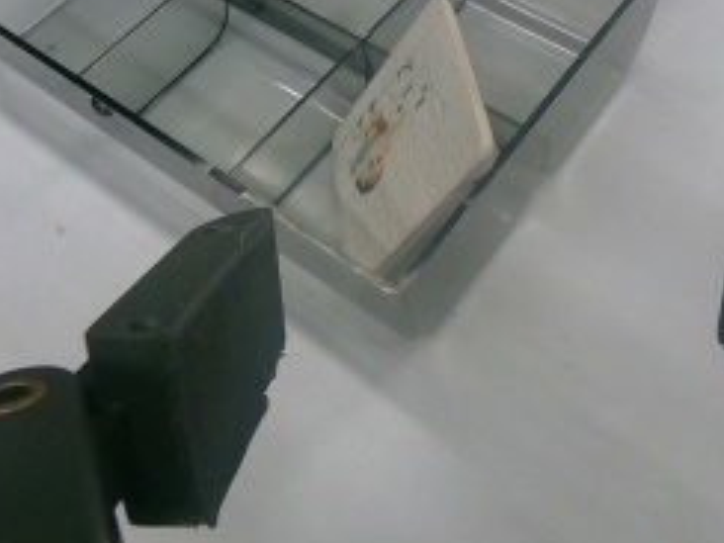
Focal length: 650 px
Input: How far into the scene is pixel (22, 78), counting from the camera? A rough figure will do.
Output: Looks like 23 cm.
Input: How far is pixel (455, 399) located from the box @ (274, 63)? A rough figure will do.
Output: About 12 cm.
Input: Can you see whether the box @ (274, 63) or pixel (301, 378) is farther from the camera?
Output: The box @ (274, 63), I'd say.
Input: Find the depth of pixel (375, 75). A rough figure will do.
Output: That's 18 cm.
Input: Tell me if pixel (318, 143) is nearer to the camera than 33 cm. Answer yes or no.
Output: yes
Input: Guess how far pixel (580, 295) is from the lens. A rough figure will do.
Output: Looks like 17 cm.
